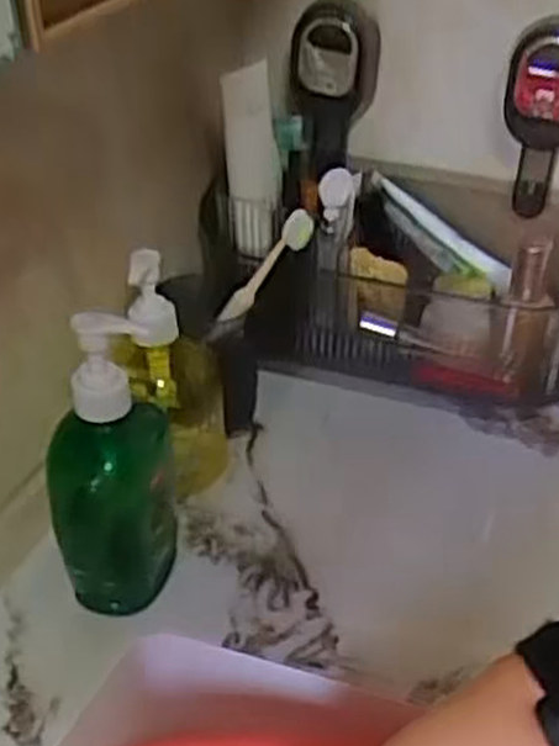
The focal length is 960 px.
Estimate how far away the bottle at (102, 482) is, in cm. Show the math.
Endpoints: (100, 313), (117, 618)
Real size ≈ 17.8 cm
Size in pixels = √((117 - 100)² + (618 - 313)²) = 305 px
Distance = focal length · real size / size in pixels = 960 · 17.8 / 305 = 56.0 cm
